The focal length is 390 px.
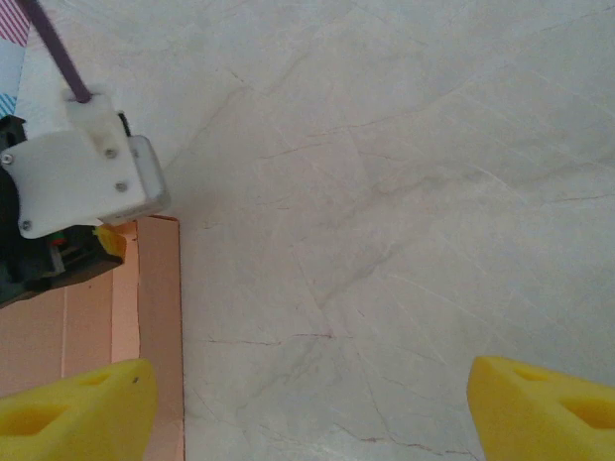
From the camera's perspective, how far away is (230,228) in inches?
10.64

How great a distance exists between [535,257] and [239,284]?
0.565 ft

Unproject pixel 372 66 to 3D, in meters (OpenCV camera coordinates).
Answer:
(0.036, -0.092, 0.218)

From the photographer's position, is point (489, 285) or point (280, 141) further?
point (280, 141)

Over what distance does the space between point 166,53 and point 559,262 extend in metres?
0.349

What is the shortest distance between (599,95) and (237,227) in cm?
20.5

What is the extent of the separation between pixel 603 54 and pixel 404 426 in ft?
0.590

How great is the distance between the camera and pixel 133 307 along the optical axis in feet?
1.076

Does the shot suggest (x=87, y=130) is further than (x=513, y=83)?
Yes

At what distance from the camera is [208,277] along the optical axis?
27.8 cm

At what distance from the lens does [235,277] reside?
0.261 meters

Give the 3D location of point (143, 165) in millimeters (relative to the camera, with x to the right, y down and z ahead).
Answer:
(-92, -37, 217)

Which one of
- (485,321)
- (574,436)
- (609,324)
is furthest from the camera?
(485,321)

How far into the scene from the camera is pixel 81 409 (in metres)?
0.068

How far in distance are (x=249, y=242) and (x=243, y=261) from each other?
13mm

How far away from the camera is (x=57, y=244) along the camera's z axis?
0.736 ft

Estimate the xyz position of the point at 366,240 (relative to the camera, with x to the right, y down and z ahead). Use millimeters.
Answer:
(31, 5, 206)

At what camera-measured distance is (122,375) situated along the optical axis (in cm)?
8.0

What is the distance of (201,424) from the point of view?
0.864ft

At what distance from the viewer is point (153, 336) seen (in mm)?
265

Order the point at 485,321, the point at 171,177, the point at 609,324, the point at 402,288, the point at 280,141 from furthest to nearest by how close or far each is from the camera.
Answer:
1. the point at 171,177
2. the point at 280,141
3. the point at 402,288
4. the point at 485,321
5. the point at 609,324

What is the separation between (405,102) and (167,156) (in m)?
0.212

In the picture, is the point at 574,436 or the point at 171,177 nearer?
the point at 574,436
